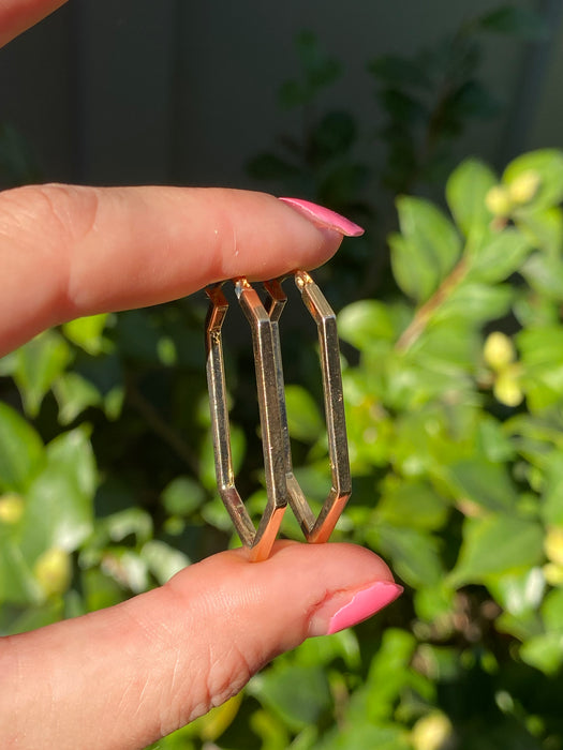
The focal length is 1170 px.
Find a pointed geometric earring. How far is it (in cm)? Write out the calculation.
Location: (277, 413)
Edges: (266, 282), (268, 554)
Apparent size = √((268 − 266)² + (554 − 282)²) = 272 px
True size ≈ 3.8 cm
Depth = focal length × true size ÷ apparent size = 1170 × 3.8 ÷ 272 = 16.3 cm
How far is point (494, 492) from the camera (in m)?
0.198
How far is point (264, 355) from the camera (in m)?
0.157
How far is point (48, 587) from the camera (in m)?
0.185
